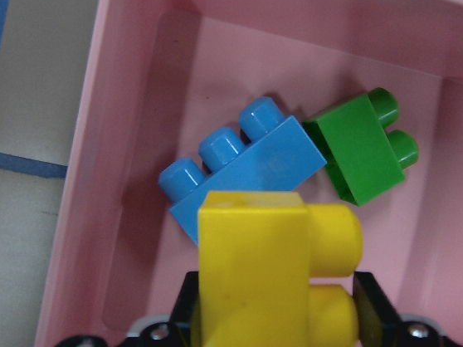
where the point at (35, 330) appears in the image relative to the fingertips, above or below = below
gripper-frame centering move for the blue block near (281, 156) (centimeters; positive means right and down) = 0.4, -4.4
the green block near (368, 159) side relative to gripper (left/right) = right
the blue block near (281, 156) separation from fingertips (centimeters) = 9.4
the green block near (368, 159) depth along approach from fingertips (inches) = 3.6
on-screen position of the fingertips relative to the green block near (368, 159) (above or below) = below
